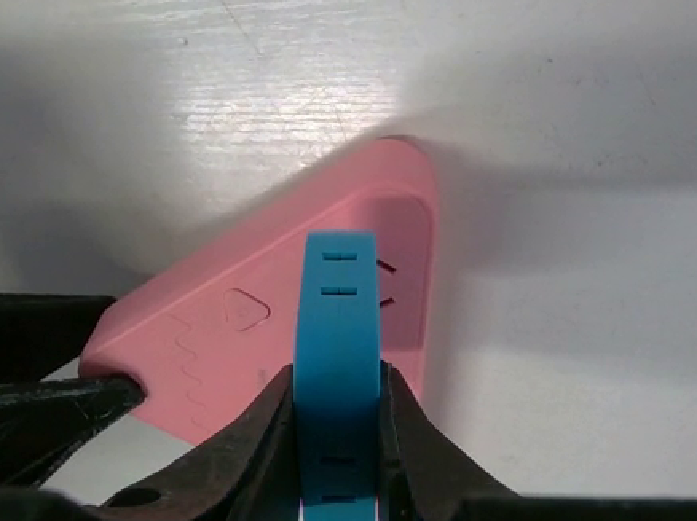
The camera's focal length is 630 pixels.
What's the as-the-crow-flies distance from the spot at pixel (512,13) to the spot at pixel (181,32), in m? The spot at pixel (181,32) lies at a distance from the spot at pixel (512,13) of about 0.096 metres.
Okay, how far behind the spot at pixel (174,198) does the spot at pixel (77,486) sit, in m? The extra depth of the spot at pixel (77,486) over the spot at pixel (174,198) is 0.118 metres.
Is it the case that the spot at pixel (181,32) lies farther from the camera than the spot at pixel (161,475)? Reply YES or NO. YES
